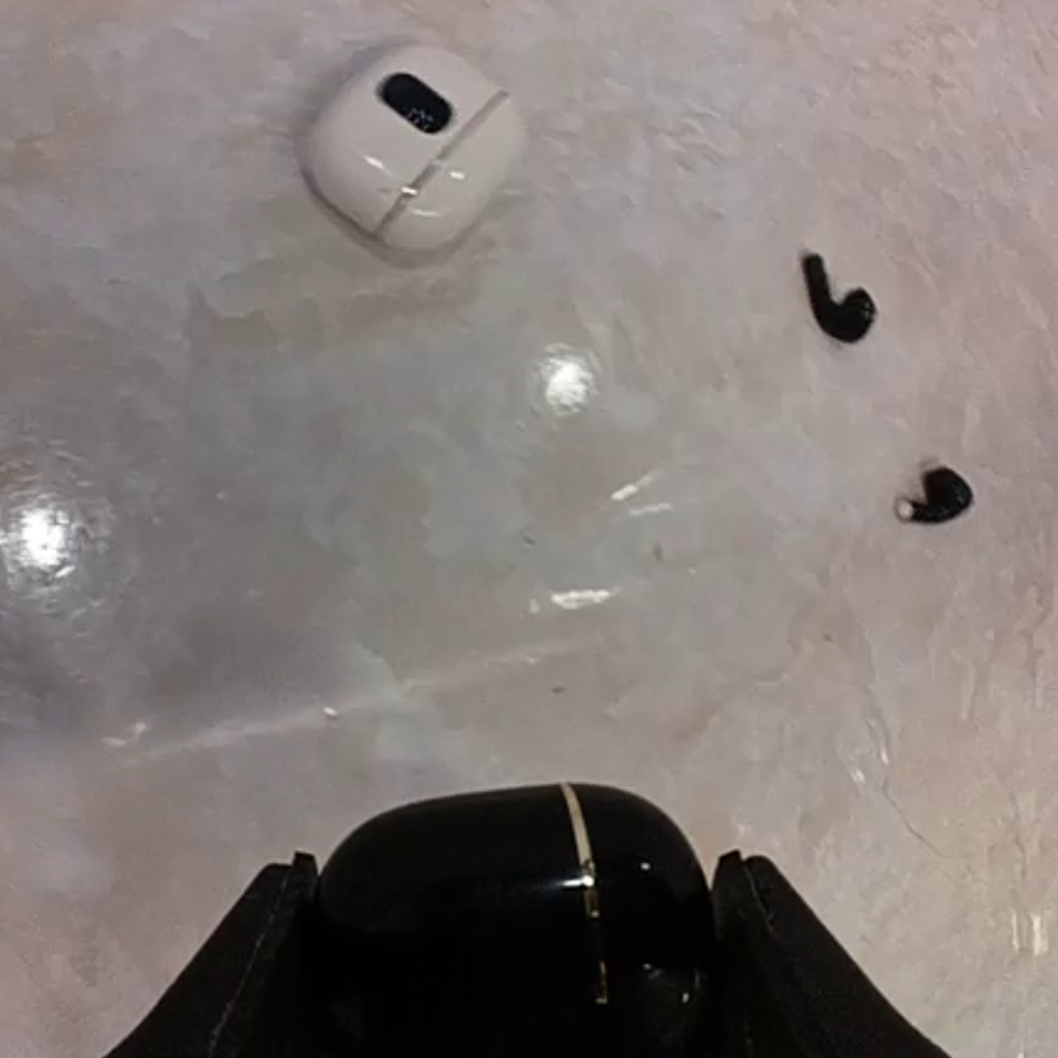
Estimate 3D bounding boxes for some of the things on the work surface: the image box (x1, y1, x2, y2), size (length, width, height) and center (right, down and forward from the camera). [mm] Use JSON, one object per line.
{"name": "white earbud case", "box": [303, 44, 525, 252], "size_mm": [48, 43, 25], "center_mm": [-29, -89, 194]}

